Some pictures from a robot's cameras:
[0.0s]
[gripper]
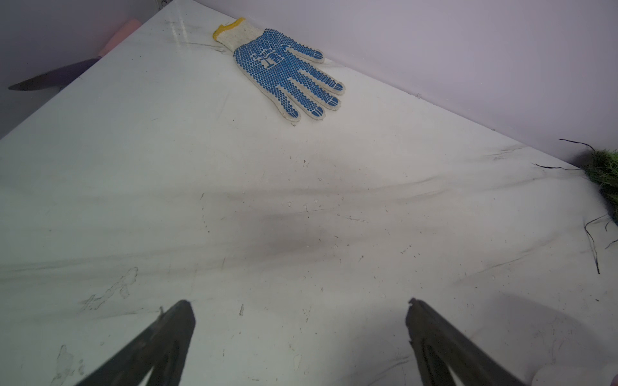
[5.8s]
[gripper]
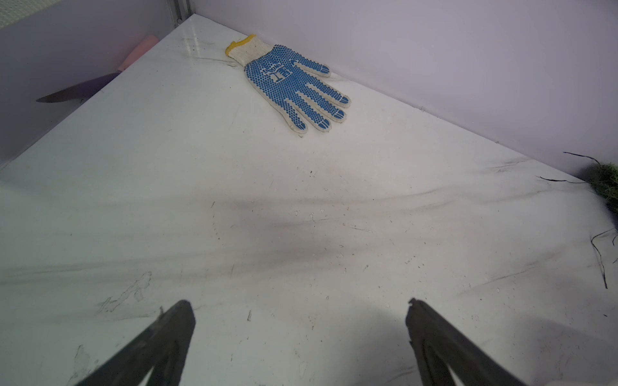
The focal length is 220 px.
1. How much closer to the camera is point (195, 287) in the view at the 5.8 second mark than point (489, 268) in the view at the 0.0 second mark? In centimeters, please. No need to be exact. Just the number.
7
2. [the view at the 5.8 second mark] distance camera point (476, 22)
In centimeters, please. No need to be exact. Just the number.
33
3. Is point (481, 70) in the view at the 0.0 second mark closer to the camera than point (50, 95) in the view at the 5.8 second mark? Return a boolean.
False
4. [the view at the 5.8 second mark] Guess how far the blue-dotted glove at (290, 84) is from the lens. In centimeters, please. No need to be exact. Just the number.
36
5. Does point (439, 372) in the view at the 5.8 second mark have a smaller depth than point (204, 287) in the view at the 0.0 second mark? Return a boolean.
True
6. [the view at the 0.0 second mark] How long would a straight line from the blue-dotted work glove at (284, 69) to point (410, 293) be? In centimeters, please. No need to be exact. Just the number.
35
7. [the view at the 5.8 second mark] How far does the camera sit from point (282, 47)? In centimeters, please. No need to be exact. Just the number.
40
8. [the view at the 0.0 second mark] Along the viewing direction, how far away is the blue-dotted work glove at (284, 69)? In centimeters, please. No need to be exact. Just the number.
35
